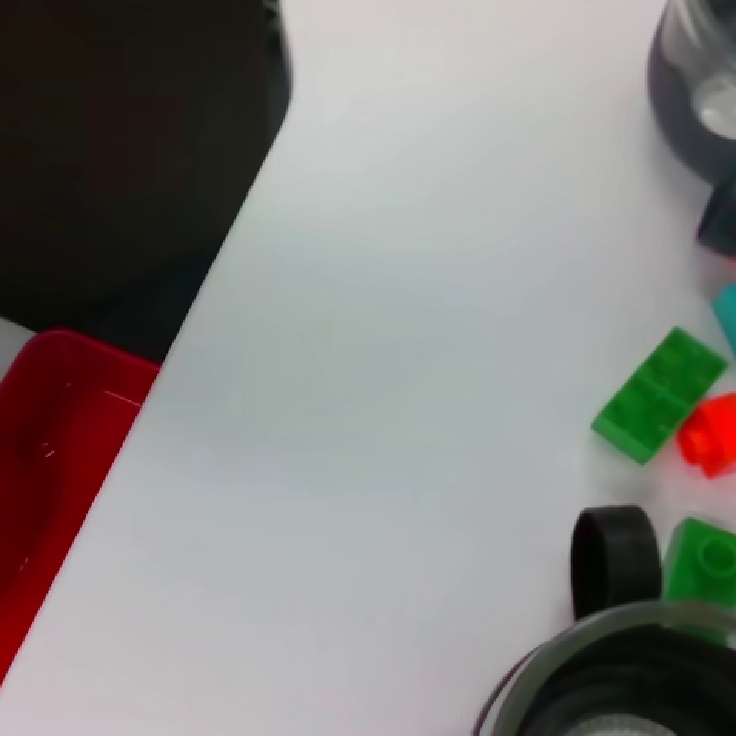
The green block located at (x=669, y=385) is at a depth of 23 cm.
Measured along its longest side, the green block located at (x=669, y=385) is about 3 cm.
